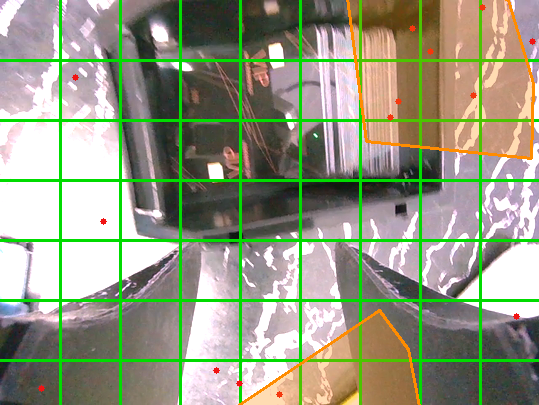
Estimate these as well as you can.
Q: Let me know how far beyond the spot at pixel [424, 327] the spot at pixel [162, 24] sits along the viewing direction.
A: approx. 10.6 cm
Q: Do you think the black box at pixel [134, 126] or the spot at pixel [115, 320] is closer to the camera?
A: the spot at pixel [115, 320]
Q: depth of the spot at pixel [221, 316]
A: approx. 25.3 cm
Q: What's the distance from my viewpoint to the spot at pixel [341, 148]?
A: approx. 20.5 cm
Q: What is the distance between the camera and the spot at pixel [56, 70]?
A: approx. 19.9 cm
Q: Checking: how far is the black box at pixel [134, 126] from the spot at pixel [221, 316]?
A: approx. 15.1 cm
